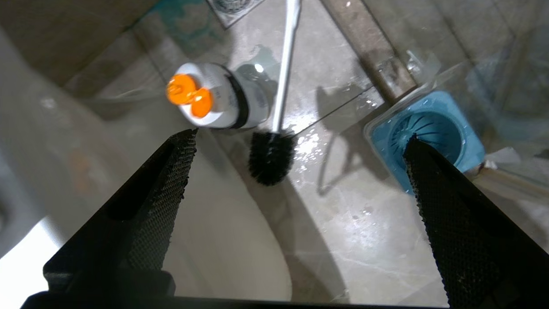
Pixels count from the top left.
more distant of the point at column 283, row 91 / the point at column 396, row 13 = point at column 283, row 91
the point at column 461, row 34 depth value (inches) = 17.7
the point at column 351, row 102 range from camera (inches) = 20.2
